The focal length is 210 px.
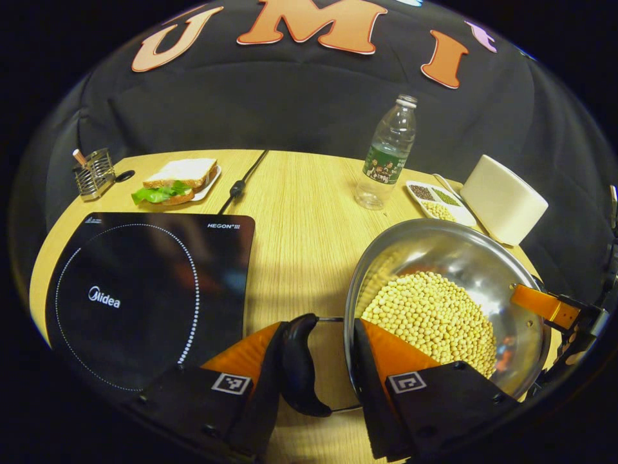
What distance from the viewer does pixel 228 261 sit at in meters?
0.180

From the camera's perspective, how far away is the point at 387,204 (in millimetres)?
365

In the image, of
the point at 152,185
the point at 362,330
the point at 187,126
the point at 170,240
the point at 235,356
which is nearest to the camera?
the point at 235,356

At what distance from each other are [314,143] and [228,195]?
0.282 meters

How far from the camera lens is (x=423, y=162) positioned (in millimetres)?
486

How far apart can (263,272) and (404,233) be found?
0.511ft

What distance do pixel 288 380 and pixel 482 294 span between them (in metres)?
0.270

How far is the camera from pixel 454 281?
215mm

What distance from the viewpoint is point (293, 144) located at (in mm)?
484

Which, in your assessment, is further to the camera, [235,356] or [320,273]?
[320,273]

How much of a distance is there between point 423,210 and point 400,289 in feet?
0.783

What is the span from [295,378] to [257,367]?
20 millimetres

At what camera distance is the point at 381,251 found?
16.9cm

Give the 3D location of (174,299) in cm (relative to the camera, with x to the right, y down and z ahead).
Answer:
(-11.5, 6.4, 14.0)

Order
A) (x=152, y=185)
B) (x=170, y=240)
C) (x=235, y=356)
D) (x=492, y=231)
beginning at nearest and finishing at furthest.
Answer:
1. (x=235, y=356)
2. (x=170, y=240)
3. (x=152, y=185)
4. (x=492, y=231)

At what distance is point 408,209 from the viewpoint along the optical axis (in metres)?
0.365

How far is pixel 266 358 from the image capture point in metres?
0.084

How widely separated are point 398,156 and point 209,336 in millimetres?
335

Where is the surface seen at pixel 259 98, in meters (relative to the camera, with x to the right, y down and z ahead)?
(-0.124, -0.363, 0.390)

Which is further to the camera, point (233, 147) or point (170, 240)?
point (233, 147)

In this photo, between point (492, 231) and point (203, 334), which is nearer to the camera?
point (203, 334)

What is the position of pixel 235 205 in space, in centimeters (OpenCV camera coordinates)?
(-11.3, -4.7, 30.3)

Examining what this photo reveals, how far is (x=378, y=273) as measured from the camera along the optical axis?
18.5cm
